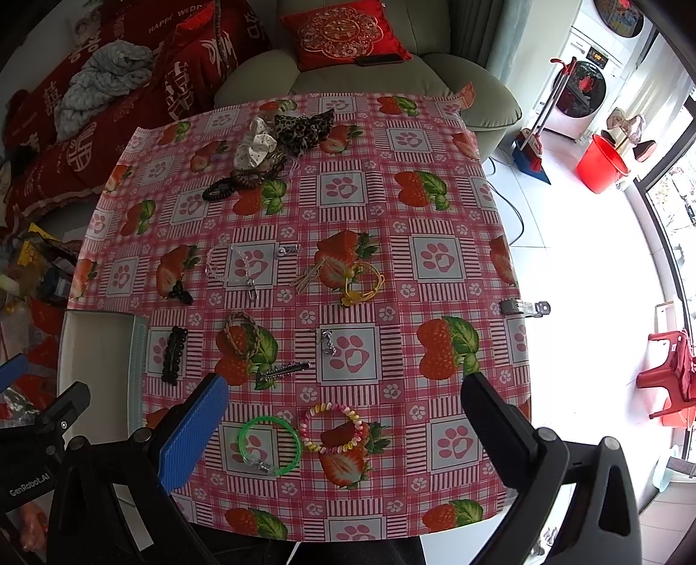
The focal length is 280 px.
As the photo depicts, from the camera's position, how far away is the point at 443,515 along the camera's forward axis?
0.234m

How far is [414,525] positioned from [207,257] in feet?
1.493

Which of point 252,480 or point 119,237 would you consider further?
point 119,237

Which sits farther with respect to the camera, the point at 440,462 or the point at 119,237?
the point at 119,237

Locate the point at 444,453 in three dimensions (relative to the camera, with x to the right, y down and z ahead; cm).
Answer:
(11.6, 20.2, 26.7)

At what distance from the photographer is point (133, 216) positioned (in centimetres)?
39.4

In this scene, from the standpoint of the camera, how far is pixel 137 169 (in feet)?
1.443

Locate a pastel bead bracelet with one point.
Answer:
(335,429)

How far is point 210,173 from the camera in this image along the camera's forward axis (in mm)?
419

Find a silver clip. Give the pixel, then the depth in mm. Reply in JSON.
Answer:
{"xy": [285, 372], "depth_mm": 296}

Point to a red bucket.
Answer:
(601, 165)

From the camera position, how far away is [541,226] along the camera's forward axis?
1.051 m

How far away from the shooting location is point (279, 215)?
38.2 centimetres

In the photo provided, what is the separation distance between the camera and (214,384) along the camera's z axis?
0.099 metres

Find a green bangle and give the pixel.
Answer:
[268, 445]

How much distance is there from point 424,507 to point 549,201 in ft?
4.825

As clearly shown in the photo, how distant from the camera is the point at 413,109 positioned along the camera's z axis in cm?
48.2

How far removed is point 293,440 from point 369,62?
1.045m

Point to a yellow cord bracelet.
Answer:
[361,283]

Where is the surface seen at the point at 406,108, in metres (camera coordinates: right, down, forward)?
(0.123, -0.365, 0.482)

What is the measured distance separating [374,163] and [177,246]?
1.108 feet

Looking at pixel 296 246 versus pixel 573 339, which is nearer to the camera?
pixel 296 246
